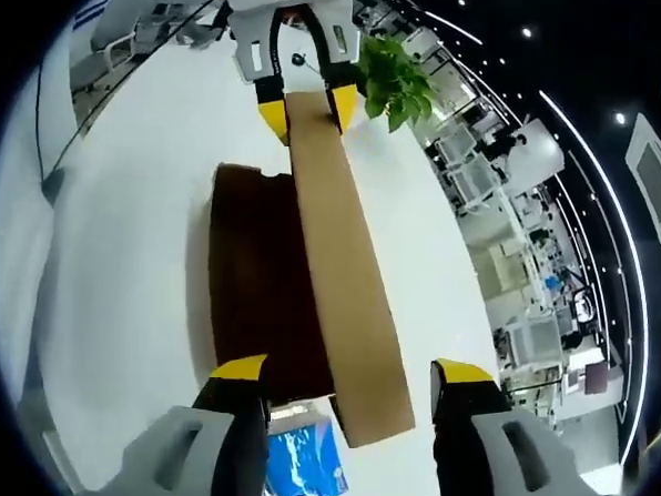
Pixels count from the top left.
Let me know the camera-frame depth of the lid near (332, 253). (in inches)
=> 5.5 in.
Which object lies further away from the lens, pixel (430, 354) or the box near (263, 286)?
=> Pixel (430, 354).
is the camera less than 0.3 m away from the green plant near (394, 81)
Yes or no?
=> No.
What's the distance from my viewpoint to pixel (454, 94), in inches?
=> 172.2 in.
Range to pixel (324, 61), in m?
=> 0.143 m.
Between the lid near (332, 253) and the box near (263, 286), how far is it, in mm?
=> 122 mm.
